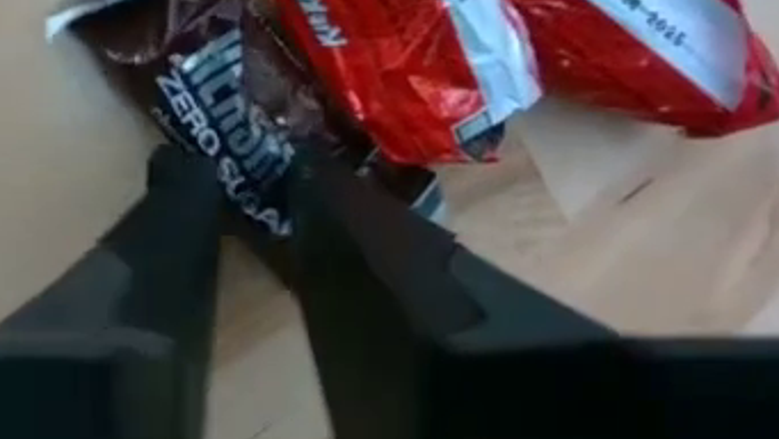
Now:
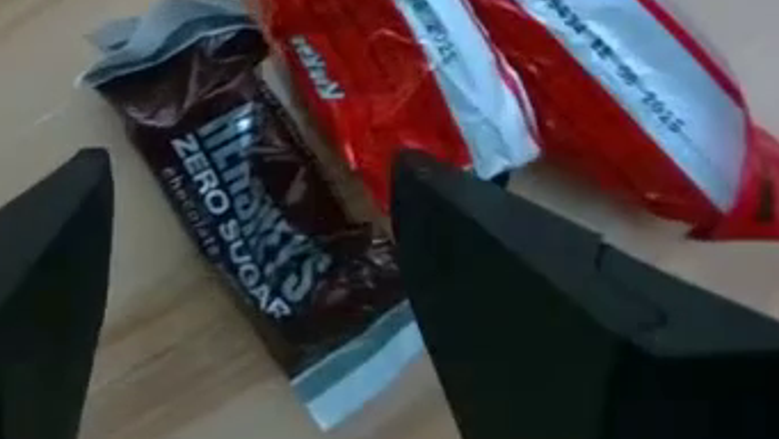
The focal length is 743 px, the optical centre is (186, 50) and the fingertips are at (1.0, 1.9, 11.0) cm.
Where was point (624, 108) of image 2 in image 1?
[631, 32]
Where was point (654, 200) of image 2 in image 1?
[665, 111]
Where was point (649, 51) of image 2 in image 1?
out of view
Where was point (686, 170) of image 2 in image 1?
[693, 78]
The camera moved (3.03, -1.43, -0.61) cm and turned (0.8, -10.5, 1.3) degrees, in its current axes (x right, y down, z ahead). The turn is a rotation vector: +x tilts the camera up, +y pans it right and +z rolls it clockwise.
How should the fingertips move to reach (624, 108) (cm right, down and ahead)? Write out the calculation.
In image 1: (631, 32)
Lens distortion: small
Corrected for the turn = (631, 32) rotated by (-0.8, 10.5, -1.3) degrees = (841, 27)
Parallax in x = 841 − 624 = 217 px
Pixels from centre = 841 − 186 = 655 px
Depth = (focal length × move right − pixels from centre × move ahead) ÷ parallax = (743 × 3.03 − 655 × (-0.61)) ÷ 217 = (2251.29 − (-399.55)) ÷ 217 = 2650.84 ÷ 217 = 12.2 cm
Right of the camera = (x − centre x) × depth ÷ focal length = (624 − 186) × 12.2 ÷ 743 = 7.2 cm
Down from the camera = (y − centre y) × depth ÷ focal length = (108 − 50) × 12.2 ÷ 743 = 1.0 cm
Offset = (right, down, depth) − fingertips = (7.2, 1.0, 12.2) − (1.0, 1.9, 11.0) = (6.2, -0.9, 1.2) cm
Is that point where the fingertips would close? no
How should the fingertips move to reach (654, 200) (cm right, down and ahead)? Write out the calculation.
In image 1: (665, 111)
Lens distortion: small
Corrected for the turn = (665, 111) rotated by (-0.8, 10.5, -1.3) degrees = (889, 117)
Parallax in x = 889 − 654 = 235 px
Pixels from centre = 889 − 186 = 703 px
Depth = (focal length × move right − pixels from centre × move ahead) ÷ parallax = (743 × 3.03 − 703 × (-0.61)) ÷ 235 = (2251.29 − (-428.83)) ÷ 235 = 2680.12 ÷ 235 = 11.4 cm
Right of the camera = (x − centre x) × depth ÷ focal length = (654 − 186) × 11.4 ÷ 743 = 7.2 cm
Down from the camera = (y − centre y) × depth ÷ focal length = (200 − 50) × 11.4 ÷ 743 = 2.3 cm
Offset = (right, down, depth) − fingertips = (7.2, 2.3, 11.4) − (1.0, 1.9, 11.0) = (6.2, 0.4, 0.4) cm
Is that point where the fingertips would close? no
